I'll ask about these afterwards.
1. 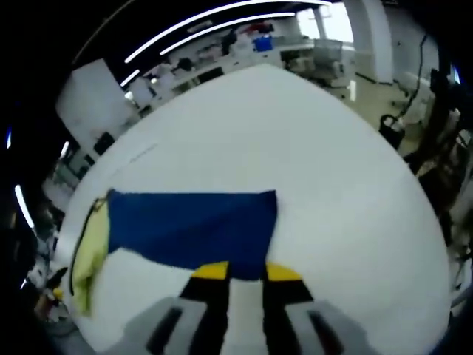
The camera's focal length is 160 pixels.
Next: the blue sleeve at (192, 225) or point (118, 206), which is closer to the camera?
the blue sleeve at (192, 225)
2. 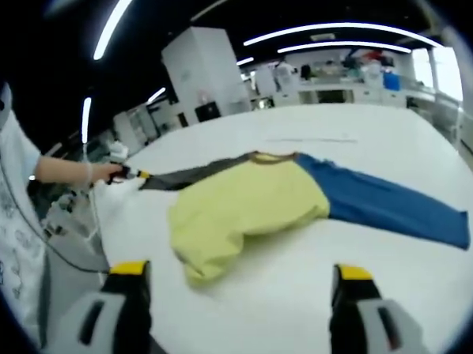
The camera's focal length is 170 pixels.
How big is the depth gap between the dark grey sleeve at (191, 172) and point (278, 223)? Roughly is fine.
31cm
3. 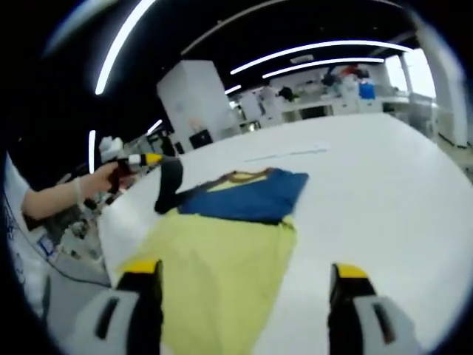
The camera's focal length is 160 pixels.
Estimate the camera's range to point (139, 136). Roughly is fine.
474cm
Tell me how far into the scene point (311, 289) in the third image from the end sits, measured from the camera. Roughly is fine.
10cm
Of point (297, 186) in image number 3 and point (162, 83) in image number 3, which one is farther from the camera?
point (162, 83) in image number 3
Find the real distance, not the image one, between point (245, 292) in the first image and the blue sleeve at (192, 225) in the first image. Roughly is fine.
10cm
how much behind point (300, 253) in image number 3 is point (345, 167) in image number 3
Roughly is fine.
12cm
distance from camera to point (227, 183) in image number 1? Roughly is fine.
19cm
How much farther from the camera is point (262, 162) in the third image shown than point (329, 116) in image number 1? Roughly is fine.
28cm
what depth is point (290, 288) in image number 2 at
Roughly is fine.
15cm
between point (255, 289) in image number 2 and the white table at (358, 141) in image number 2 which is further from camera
the white table at (358, 141) in image number 2
